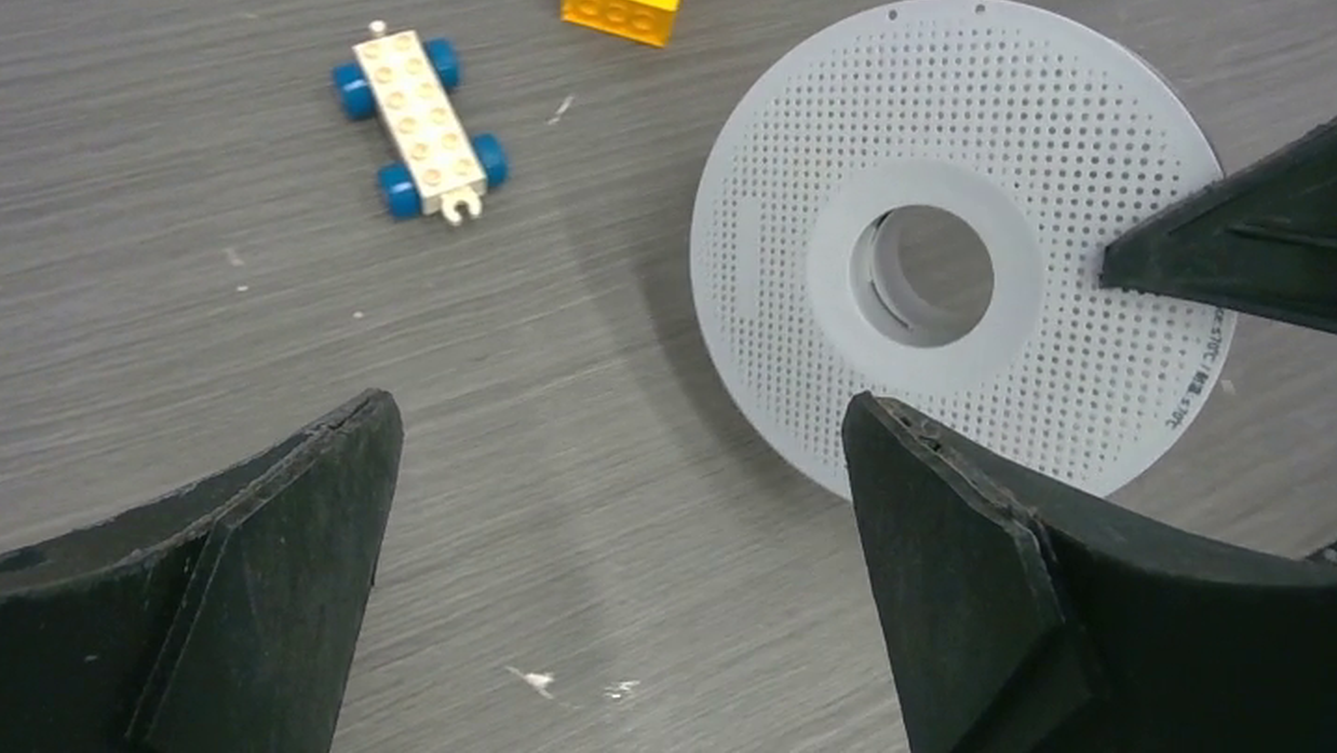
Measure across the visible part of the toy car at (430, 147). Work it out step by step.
True size ≈ 11.3 cm
Edge pixels: (376, 23), (463, 221)
Size in the image = √((463 - 376)² + (221 - 23)²) = 216 px
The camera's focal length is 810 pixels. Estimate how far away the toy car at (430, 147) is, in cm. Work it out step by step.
Distance = focal length · true size / size in the image = 810 · 11.3 / 216 = 42.4 cm
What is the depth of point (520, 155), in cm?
43.8
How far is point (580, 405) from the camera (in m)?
0.395
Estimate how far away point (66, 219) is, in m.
0.380
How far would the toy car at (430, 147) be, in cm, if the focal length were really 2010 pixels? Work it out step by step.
Distance = focal length · true size / size in the image = 2010 · 11.3 / 216 = 105.2 cm
